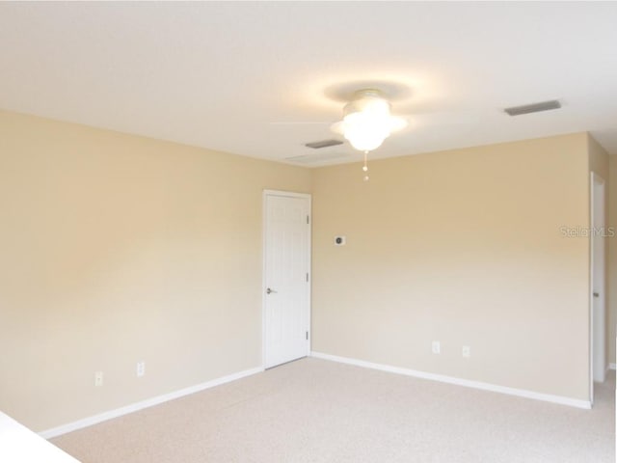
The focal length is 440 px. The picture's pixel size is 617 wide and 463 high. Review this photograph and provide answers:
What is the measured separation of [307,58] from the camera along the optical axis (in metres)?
2.24

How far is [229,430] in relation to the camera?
3.45 metres

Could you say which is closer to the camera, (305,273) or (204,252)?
(204,252)

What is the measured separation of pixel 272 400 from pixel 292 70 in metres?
3.01

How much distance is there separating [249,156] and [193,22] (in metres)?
3.06

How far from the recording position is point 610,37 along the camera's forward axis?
2.01 meters

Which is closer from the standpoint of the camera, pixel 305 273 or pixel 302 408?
pixel 302 408

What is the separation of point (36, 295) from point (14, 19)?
2.14 m

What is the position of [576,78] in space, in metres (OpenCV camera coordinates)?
(1.56, -0.89, 2.54)

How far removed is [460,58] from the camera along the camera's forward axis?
2.25 metres

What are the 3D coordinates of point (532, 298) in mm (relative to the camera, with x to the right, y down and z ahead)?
(2114, 632, 4121)

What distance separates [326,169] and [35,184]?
10.9 feet

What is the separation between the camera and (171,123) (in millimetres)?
3572

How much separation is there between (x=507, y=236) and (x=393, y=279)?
4.34 feet

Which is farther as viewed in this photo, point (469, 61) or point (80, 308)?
point (80, 308)

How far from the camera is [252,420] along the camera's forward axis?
3.66 metres

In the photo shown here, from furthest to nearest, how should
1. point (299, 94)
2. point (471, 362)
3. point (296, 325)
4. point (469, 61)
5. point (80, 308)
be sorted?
point (296, 325) > point (471, 362) > point (80, 308) > point (299, 94) > point (469, 61)

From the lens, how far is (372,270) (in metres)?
5.21

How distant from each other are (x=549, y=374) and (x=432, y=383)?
112cm

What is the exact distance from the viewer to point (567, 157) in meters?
3.95

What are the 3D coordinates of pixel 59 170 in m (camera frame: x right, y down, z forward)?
(-1.96, -0.48, 3.44)

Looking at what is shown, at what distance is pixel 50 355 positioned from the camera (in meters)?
3.36

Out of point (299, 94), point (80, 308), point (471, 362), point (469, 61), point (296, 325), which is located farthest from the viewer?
point (296, 325)
